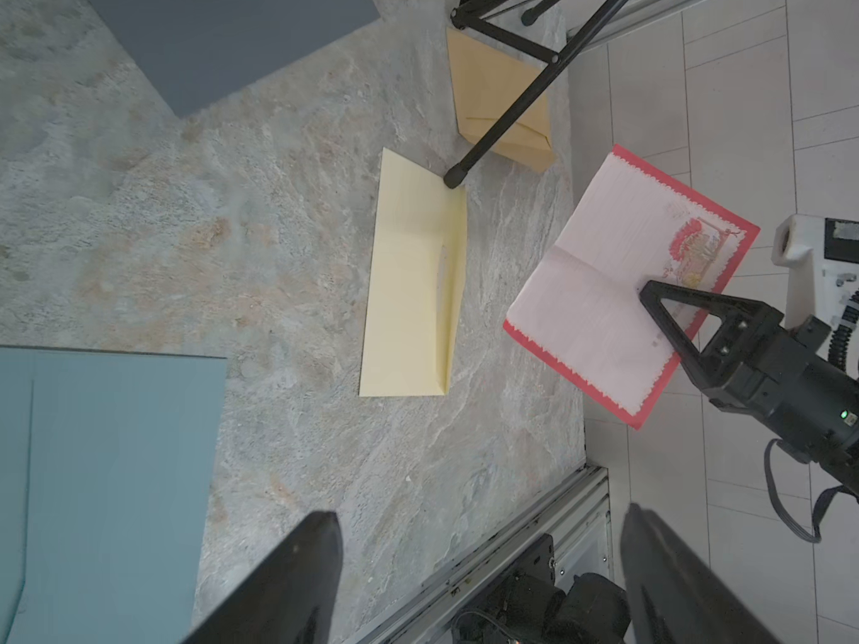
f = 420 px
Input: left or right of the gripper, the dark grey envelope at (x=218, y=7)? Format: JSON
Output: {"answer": "left"}
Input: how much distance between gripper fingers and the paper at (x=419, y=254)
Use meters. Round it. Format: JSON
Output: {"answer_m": 0.35}
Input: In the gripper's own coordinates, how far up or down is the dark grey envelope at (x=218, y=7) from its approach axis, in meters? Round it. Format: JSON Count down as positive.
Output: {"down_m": -0.12}
